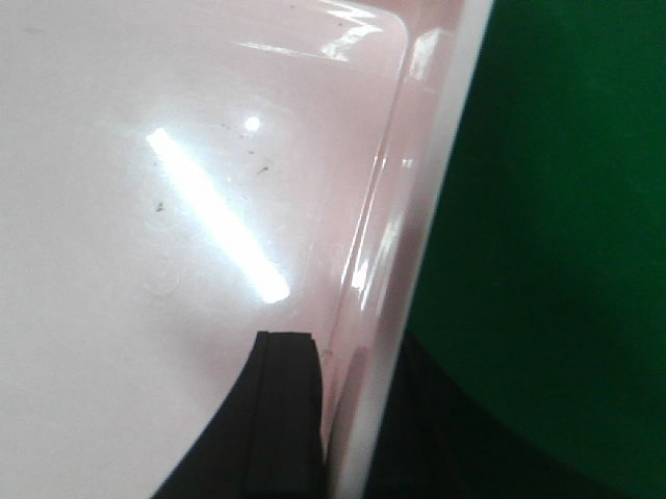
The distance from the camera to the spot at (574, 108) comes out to 8 in.
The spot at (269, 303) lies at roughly 8 in from the camera.
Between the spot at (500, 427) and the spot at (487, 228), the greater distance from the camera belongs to the spot at (487, 228).
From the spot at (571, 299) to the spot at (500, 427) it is 6 in.
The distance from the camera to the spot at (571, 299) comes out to 8 in.
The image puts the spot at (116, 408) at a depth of 8 in.
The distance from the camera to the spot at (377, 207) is 7 in.
